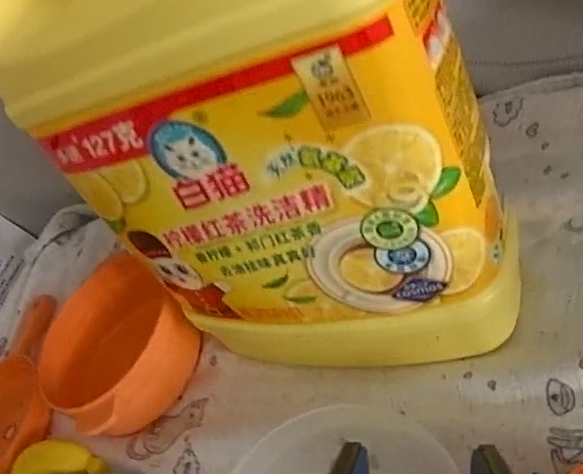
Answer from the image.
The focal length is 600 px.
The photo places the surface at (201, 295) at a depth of 9 inches.
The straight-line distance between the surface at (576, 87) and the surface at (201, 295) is 7 inches.
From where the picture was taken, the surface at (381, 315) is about 8 inches away.
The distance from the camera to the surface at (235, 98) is 6 inches.
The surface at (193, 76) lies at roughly 6 inches from the camera.
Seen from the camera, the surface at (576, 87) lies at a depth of 10 inches.
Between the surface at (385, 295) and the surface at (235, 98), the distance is 3 inches.
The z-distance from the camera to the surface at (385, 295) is 8 inches.
